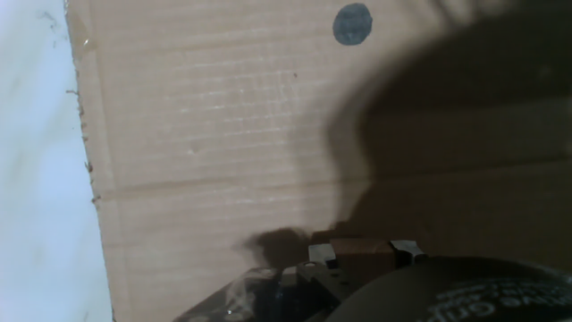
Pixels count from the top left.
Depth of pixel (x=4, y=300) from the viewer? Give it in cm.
24.3 centimetres.
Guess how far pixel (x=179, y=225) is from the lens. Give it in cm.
23.4 centimetres.
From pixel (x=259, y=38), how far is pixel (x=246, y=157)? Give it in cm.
6.7 centimetres.
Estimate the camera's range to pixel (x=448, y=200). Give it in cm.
23.1 centimetres.
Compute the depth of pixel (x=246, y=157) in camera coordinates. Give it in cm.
23.0 centimetres.
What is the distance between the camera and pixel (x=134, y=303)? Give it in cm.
23.8 centimetres.
